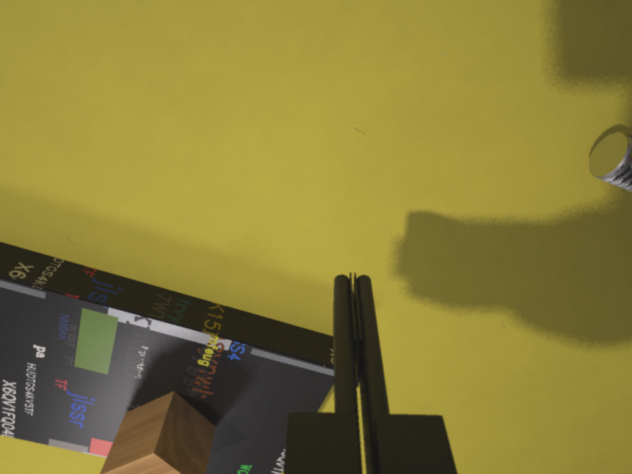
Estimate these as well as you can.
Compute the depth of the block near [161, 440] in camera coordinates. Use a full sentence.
The estimated depth of the block near [161, 440] from the camera is 23.9 centimetres.
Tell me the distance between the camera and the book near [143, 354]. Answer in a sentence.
The distance from the camera to the book near [143, 354] comes out to 24.7 centimetres.
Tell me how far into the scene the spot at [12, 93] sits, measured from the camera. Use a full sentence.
From the viewpoint of this photo, the spot at [12, 93] is 19.7 centimetres away.
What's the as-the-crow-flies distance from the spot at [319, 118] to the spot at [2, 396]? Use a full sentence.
The actual distance between the spot at [319, 118] and the spot at [2, 396] is close to 24.1 centimetres.
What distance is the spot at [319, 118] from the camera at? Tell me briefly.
The spot at [319, 118] sits 20.2 centimetres from the camera.
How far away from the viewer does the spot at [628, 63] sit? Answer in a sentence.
The distance from the camera to the spot at [628, 63] comes out to 18.8 centimetres.
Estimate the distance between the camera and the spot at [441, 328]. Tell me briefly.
The scene depth at the spot at [441, 328] is 26.7 centimetres.
